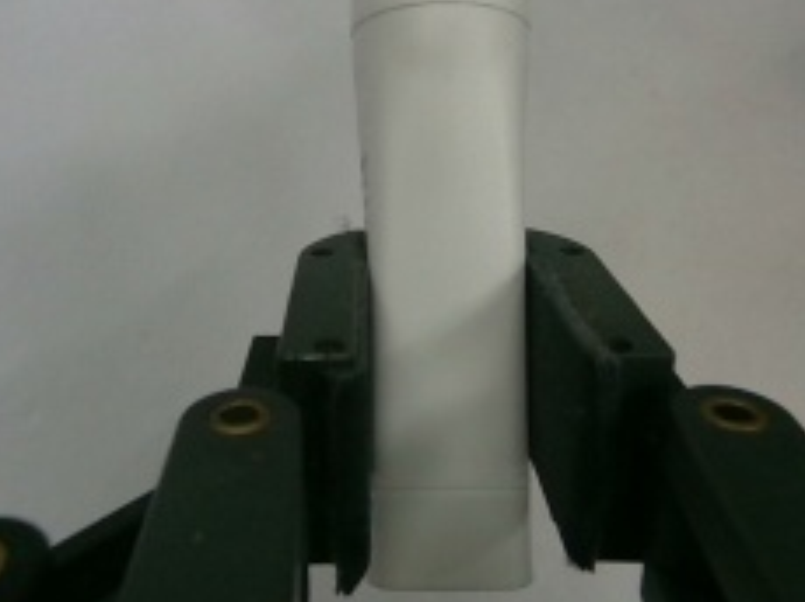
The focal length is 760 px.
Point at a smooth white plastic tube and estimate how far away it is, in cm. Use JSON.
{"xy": [442, 173], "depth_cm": 8.3}
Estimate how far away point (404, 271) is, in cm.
8.2
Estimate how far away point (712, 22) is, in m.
0.26
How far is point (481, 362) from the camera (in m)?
0.08
